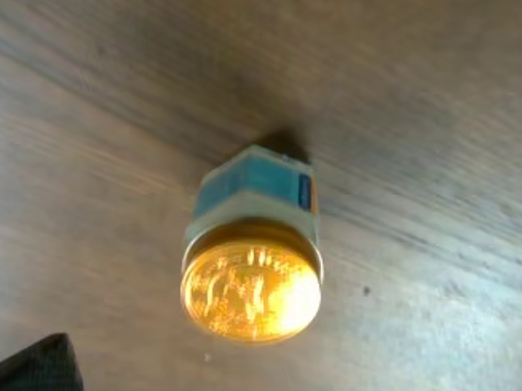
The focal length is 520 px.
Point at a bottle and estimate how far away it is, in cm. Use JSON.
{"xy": [254, 264], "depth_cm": 14.4}
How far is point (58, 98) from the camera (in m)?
0.168
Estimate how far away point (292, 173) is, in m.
0.173
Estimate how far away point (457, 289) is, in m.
0.220
